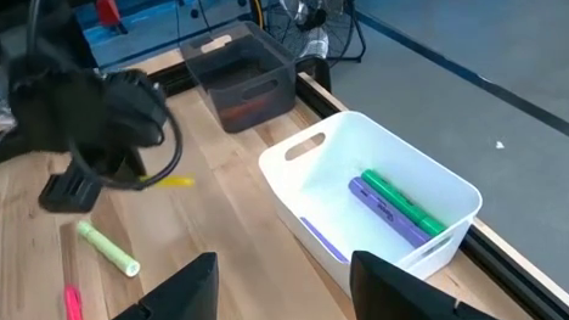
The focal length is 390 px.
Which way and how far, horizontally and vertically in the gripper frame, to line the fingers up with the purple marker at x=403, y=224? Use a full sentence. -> To center the purple marker at x=403, y=224 on the tool axis, the gripper moves 14.9 cm to the right and 11.5 cm down.
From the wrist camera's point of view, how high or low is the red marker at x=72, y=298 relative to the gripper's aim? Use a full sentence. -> From the hand camera's perspective, the red marker at x=72, y=298 is offset from the gripper centerline by 20.6 cm down.
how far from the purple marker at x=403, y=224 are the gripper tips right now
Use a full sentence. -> The purple marker at x=403, y=224 lies roughly 33.9 cm from the fingertips.
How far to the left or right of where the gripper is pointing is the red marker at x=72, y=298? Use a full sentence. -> Seen from the wrist camera, the red marker at x=72, y=298 is offset from the fingertips by 21.4 cm to the left.
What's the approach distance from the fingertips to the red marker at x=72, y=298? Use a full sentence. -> The along-axis distance from the fingertips to the red marker at x=72, y=298 works out to 27.8 cm.
